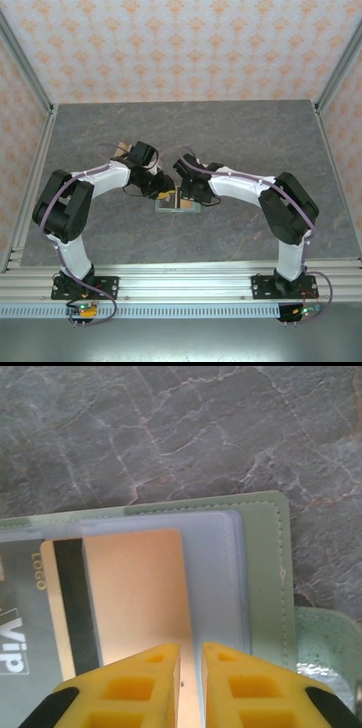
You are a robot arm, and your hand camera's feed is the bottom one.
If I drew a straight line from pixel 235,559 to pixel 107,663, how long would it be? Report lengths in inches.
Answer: ~2.5 inches
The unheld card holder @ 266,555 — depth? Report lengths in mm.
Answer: ~99 millimetres
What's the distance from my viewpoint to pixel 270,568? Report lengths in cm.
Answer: ~10.0 centimetres
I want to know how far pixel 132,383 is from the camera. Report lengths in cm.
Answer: ~10.6 centimetres
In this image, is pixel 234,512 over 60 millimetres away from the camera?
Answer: yes
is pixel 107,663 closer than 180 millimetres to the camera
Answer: yes
